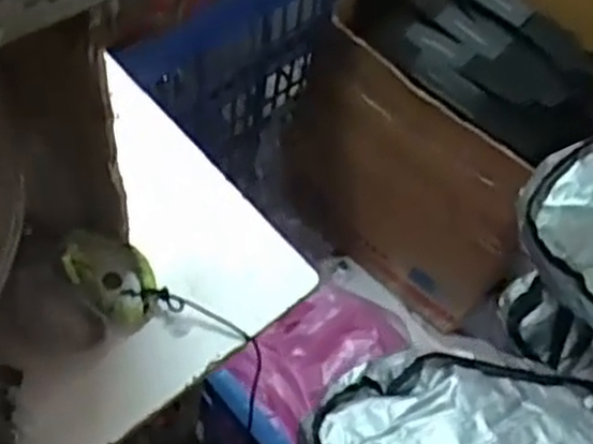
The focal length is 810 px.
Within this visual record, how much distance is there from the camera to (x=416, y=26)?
111.8cm

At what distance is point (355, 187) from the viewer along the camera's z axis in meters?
1.26

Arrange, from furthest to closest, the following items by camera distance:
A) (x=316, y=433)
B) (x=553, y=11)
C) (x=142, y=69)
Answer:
(x=553, y=11) → (x=142, y=69) → (x=316, y=433)

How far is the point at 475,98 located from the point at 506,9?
131 mm

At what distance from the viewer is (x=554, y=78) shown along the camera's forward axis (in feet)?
3.62

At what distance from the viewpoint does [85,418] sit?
1.930 ft

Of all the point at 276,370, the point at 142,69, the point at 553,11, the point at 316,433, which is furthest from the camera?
the point at 553,11

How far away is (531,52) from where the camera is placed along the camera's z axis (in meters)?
1.10

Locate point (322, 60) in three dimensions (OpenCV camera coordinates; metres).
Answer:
(0.037, -0.237, 1.207)

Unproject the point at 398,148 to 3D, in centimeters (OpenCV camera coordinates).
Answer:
(14.0, -10.2, 114.3)

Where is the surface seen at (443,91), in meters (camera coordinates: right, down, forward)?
(0.190, -0.169, 1.074)

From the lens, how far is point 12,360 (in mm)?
606

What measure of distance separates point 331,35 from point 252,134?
0.677ft

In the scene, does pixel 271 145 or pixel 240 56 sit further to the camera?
pixel 271 145

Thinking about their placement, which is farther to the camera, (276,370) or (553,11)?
(553,11)

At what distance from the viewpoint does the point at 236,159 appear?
1287 millimetres

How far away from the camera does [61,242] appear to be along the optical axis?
25.19 inches

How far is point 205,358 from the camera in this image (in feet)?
2.03

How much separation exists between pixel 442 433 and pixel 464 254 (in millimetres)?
610

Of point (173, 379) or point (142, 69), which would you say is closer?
point (173, 379)

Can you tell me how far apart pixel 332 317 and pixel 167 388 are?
1.519 ft

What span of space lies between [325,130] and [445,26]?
9.63 inches

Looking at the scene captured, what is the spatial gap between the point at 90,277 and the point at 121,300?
0.108 feet
